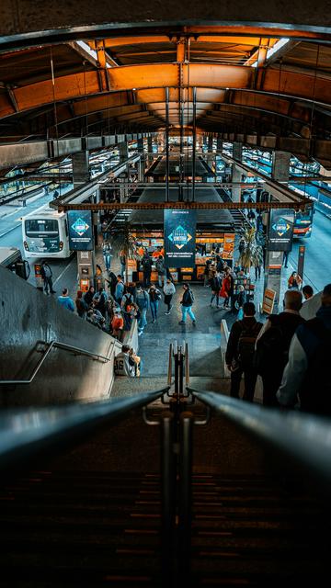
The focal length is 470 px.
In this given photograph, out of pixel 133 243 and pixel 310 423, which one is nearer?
pixel 310 423

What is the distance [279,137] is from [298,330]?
32.1ft

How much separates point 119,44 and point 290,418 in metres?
6.55

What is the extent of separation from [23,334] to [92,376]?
121 inches

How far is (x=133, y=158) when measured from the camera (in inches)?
859

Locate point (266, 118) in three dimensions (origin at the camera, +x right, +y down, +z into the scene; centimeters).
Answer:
(289, -505, 1340)

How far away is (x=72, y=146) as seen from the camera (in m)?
10.5

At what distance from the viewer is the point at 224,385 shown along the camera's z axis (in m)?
7.48

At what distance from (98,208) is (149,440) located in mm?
6505

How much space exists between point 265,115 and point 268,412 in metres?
13.3

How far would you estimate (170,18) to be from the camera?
131 inches

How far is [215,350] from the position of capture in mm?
12586

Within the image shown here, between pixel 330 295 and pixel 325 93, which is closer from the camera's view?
pixel 330 295

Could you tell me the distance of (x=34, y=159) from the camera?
788cm

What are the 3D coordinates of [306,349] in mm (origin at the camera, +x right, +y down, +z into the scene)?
(878, 346, 2904)

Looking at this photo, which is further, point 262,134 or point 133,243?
point 133,243

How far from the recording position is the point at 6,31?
10.6 feet

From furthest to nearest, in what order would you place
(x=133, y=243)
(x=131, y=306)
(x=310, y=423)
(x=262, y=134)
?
(x=133, y=243), (x=262, y=134), (x=131, y=306), (x=310, y=423)

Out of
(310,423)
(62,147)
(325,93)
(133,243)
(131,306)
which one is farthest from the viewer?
(133,243)

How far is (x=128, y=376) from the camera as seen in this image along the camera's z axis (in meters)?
9.37

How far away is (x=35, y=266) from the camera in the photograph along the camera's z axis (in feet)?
56.3

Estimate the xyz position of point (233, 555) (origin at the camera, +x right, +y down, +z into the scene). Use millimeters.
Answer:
(266, 1029, 1836)

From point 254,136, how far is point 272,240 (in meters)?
4.58
